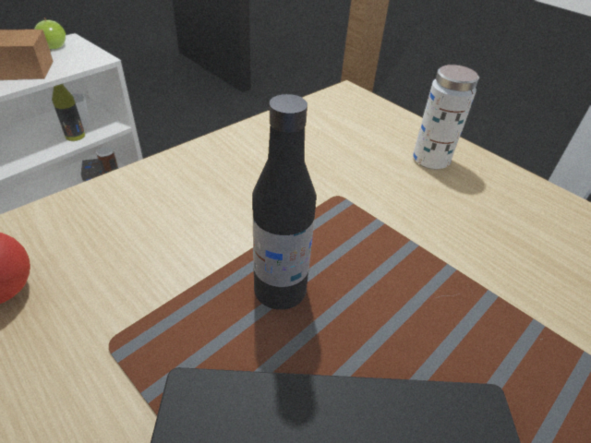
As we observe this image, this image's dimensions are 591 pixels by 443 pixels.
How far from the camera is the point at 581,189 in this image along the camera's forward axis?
5.371 ft

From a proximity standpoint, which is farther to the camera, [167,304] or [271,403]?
[167,304]

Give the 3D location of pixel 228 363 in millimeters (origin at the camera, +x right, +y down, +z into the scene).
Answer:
(-66, 139, 430)

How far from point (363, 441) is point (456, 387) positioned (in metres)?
0.11

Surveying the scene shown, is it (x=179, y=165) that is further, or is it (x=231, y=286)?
(x=179, y=165)

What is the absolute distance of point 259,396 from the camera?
15.54 inches

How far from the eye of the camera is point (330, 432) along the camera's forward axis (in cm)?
37.5

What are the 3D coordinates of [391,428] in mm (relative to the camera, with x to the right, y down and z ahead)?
(83, 180, 380)

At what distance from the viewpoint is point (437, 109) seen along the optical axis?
62.3 cm

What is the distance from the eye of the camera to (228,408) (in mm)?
385

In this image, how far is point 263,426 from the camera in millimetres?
375

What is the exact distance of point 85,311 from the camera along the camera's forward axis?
0.47 m

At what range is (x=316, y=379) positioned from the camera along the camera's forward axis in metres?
0.41

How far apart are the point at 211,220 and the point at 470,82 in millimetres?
394

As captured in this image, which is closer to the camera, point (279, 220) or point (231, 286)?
point (279, 220)

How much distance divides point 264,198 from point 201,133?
6.236 ft

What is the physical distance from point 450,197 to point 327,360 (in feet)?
1.08
